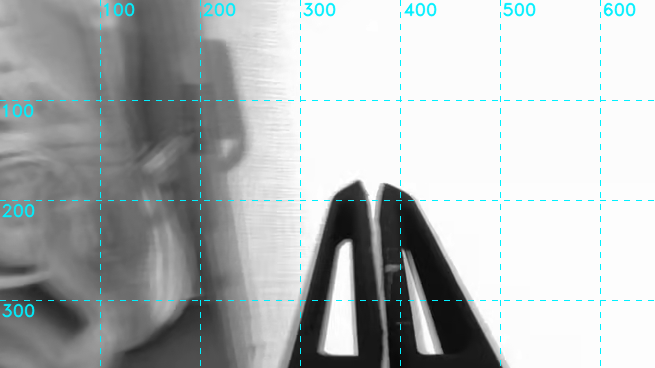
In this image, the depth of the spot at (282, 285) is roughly three hundred sixty-five millimetres.
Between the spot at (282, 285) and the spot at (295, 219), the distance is fifty-one millimetres.
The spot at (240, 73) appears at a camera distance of three hundred nineteen millimetres.
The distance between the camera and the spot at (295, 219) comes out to three hundred fifty-six millimetres.
